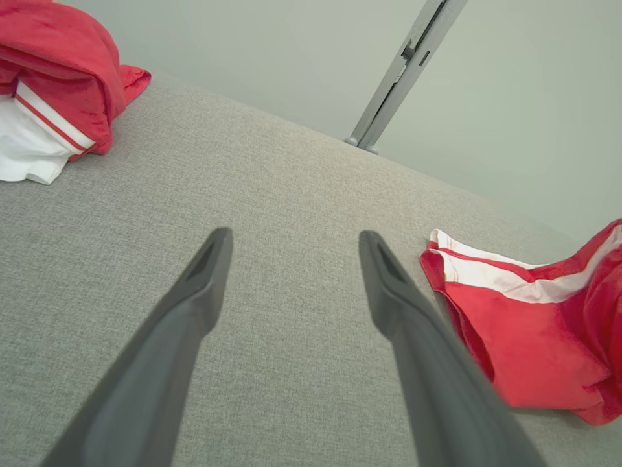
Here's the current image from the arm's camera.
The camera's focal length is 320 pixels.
straight-line distance the garment at column 540, row 331 to the surface at column 151, row 210 = 15.1 in
farthest of the garment at column 540, row 331 and the surface at column 96, row 146 = the garment at column 540, row 331
range the surface at column 74, row 397 to the surface at column 278, row 137 = 13.7 in
front-most of the surface at column 278, row 137, the surface at column 151, row 210 = the surface at column 151, row 210
